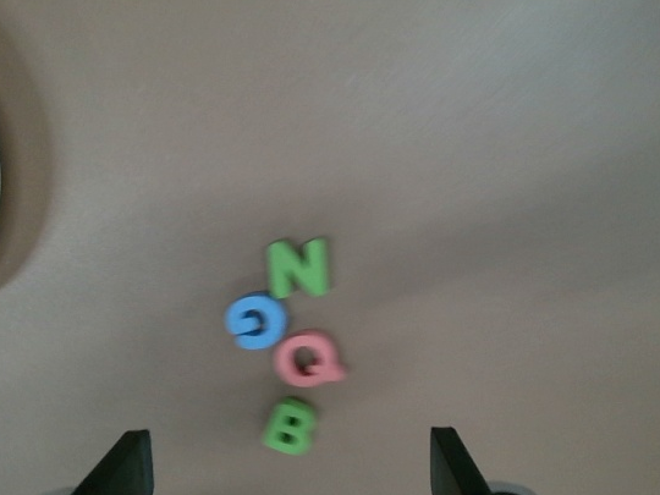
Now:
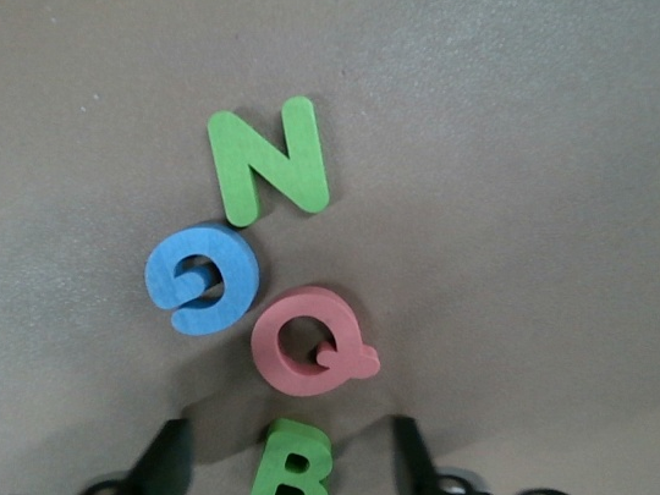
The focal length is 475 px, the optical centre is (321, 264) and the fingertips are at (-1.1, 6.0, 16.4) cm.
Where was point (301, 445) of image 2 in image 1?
[296, 412]
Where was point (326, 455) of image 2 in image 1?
[312, 418]
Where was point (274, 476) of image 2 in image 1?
[279, 426]
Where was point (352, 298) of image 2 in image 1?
[333, 338]
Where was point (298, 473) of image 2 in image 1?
[293, 427]
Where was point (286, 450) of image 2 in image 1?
[287, 414]
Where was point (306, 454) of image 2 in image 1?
[299, 417]
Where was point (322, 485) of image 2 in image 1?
[307, 435]
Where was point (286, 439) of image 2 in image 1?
[287, 408]
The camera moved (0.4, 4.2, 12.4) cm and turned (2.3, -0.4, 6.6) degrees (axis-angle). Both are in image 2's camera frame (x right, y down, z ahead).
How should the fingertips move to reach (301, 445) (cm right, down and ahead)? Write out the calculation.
Same point in image 1: (296, 412)
Lens distortion: small, but the parallax is too slight for a reliable depth
Depth by eye ≈ 14.7 cm
Right of the camera = (x - centre x) × depth / focal length = (301 - 321) × 14.7 / 475 = -0.6 cm
Down from the camera = (y - centre y) × depth / focal length = (445 - 264) × 14.7 / 475 = 5.6 cm
From the fingertips = (right, down, depth) - fingertips = (-0.6, 5.6, 14.7) - (-1.1, 6.0, 16.4) = (0.5, -0.4, -1.7) cm
Between the fingers? yes
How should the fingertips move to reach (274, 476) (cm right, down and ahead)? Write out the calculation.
Same point in image 1: (279, 426)
Lens distortion: small
With the camera's turn undone = (279, 426) rotated by (-2.3, 0.4, -6.6) degrees = (302, 451)
Shift in x = 302 - 274 = 28 px
Pixels from centre = 302 - 321 = -19 px
Depth = (focal length × move right - pixels from centre × move ahead) / shift = (475 × 0.4 - (-19) × 12.4) / 28 = (190 - (-235.6)) / 28 = 425.6 / 28 = 15.2 cm
Right of the camera = (x - centre x) × depth / focal length = (274 - 321) × 15.2 / 475 = -1.5 cm
Down from the camera = (y - centre y) × depth / focal length = (476 - 264) × 15.2 / 475 = 6.8 cm
From the fingertips = (right, down, depth) - fingertips = (-1.5, 6.8, 15.2) - (-1.1, 6.0, 16.4) = (-0.4, 0.8, -1.2) cm
Between the fingers? yes
